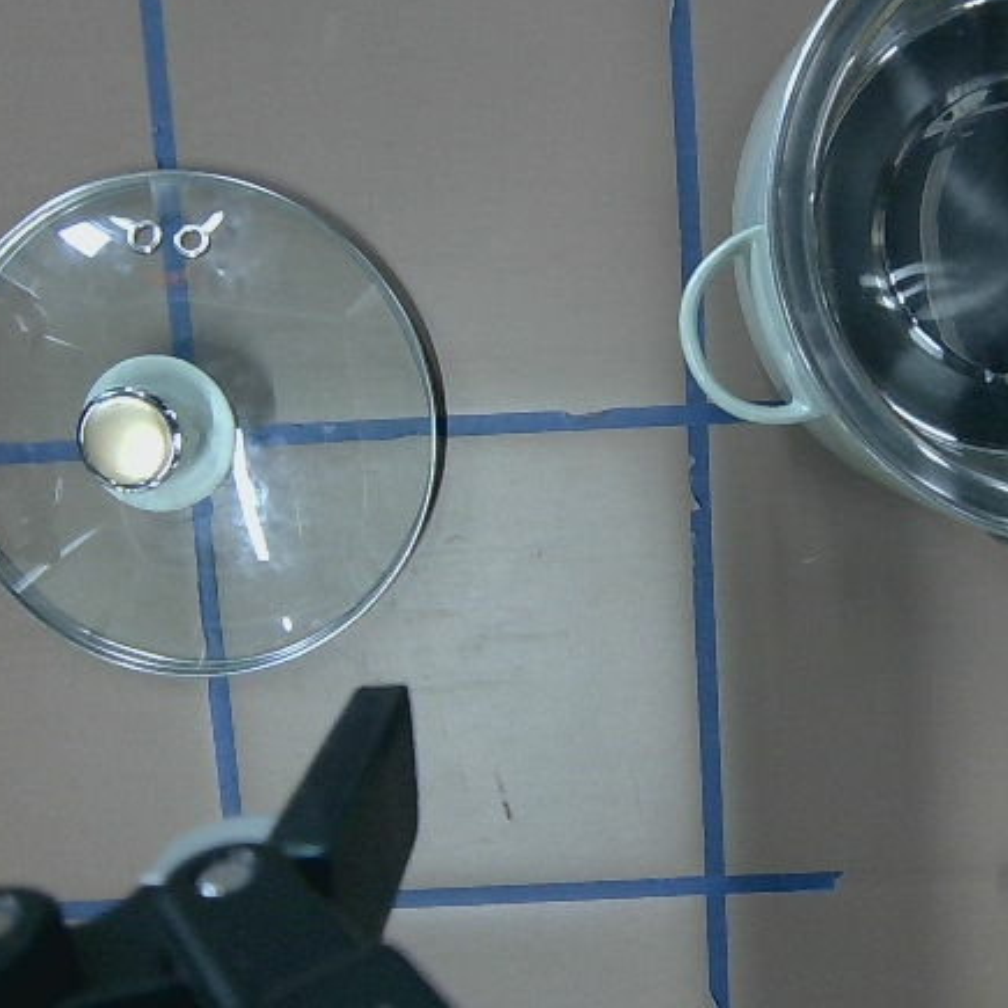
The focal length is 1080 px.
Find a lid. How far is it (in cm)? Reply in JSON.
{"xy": [188, 399], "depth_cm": 46.5}
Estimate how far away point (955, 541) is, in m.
0.517
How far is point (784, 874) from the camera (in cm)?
53.8
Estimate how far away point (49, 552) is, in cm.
51.9
